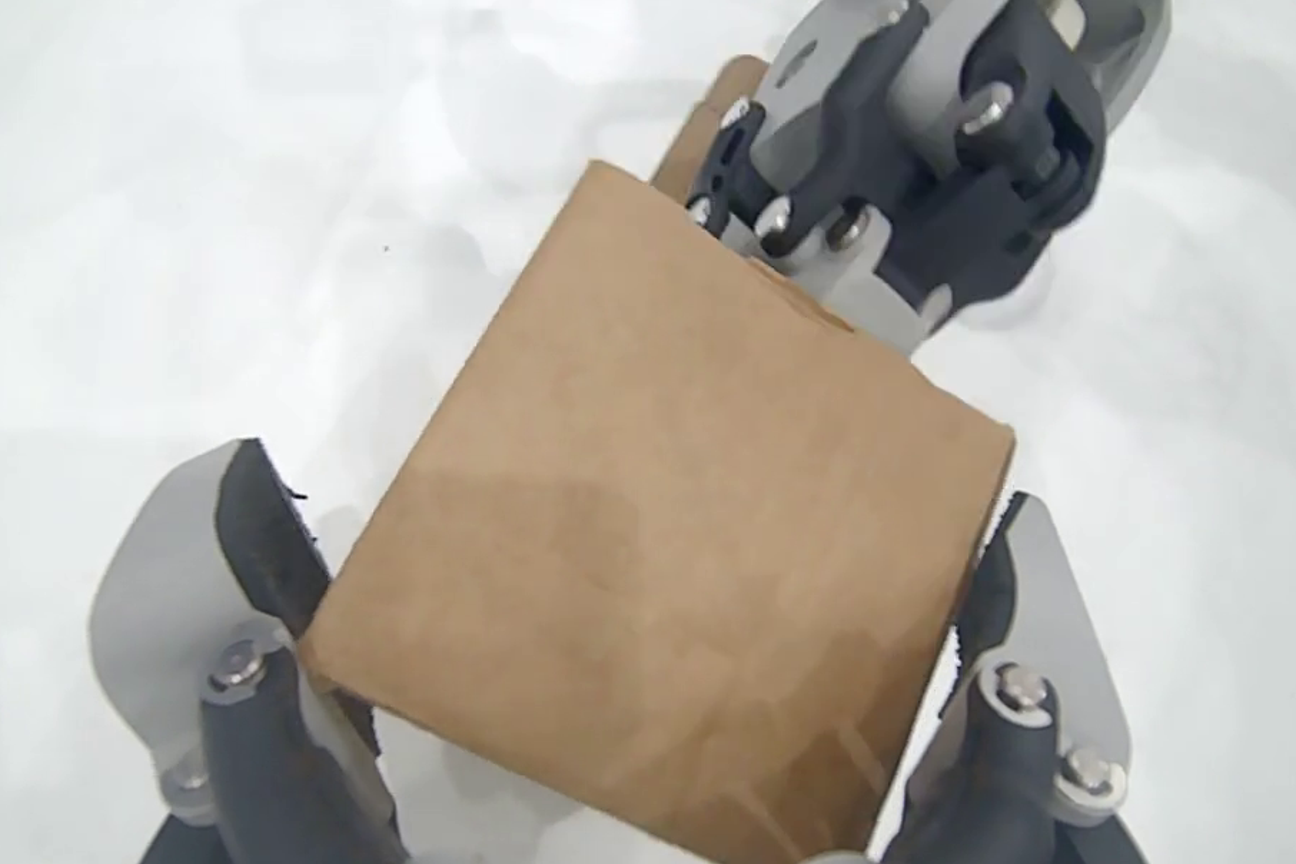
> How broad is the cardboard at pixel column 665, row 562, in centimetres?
It measures about 8.3 cm.
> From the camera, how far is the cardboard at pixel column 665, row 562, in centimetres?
The cardboard at pixel column 665, row 562 sits about 9.6 cm away.
